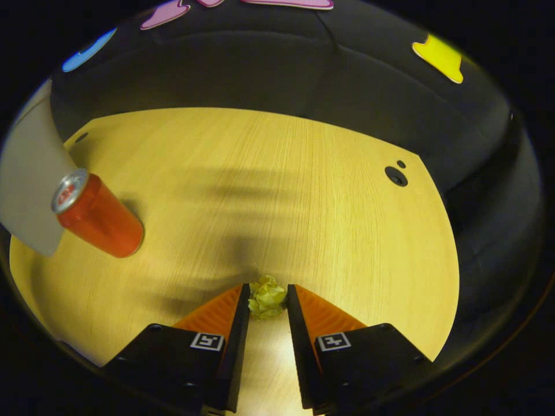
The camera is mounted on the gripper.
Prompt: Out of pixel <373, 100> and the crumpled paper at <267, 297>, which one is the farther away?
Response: pixel <373, 100>

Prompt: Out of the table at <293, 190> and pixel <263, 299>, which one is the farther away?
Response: the table at <293, 190>

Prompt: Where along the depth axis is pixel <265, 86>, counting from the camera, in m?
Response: 0.300 m

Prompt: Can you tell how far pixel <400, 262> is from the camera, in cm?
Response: 21.4 cm

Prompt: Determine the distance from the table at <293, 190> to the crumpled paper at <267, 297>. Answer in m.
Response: 0.170 m

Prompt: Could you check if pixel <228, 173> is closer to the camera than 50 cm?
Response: yes

